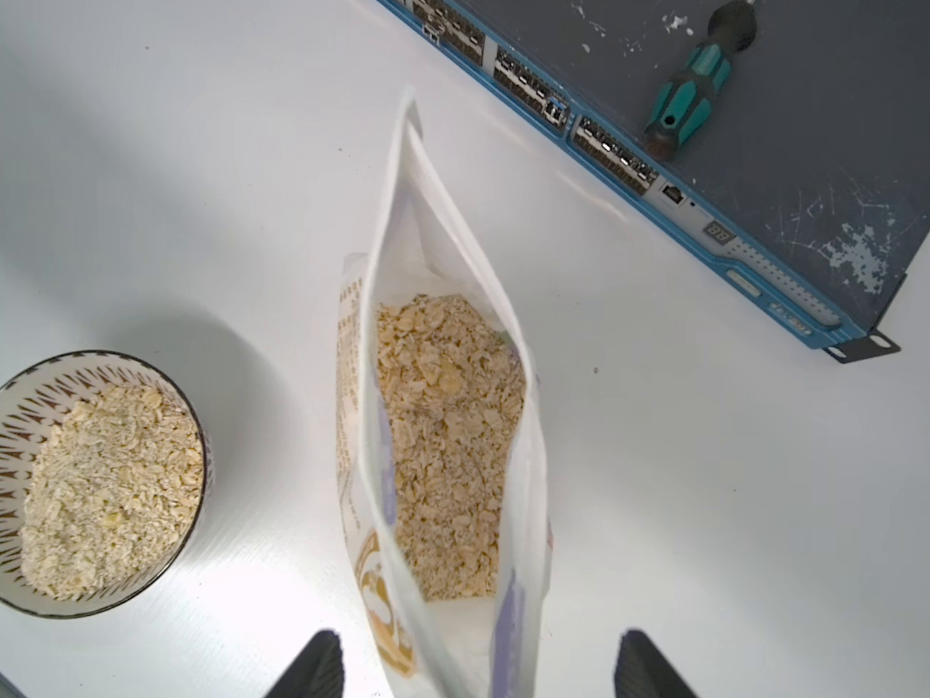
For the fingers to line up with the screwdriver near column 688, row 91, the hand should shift 4.4in to the right.
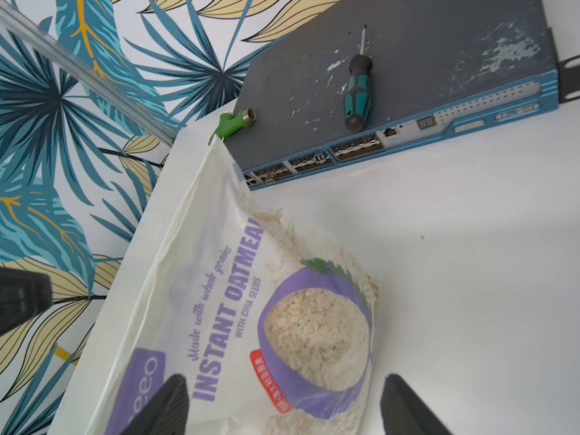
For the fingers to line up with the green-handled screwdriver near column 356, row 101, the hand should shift 2.9in to the right.
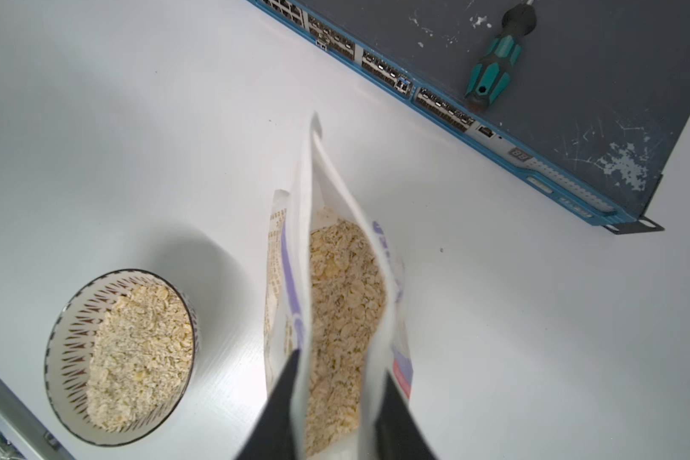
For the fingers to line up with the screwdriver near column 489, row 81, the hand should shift 4.8in to the right.
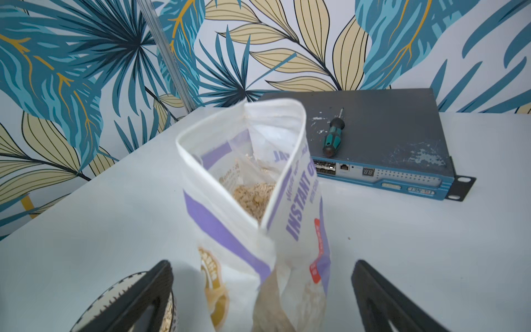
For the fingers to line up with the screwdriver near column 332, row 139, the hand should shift 4.6in to the right.
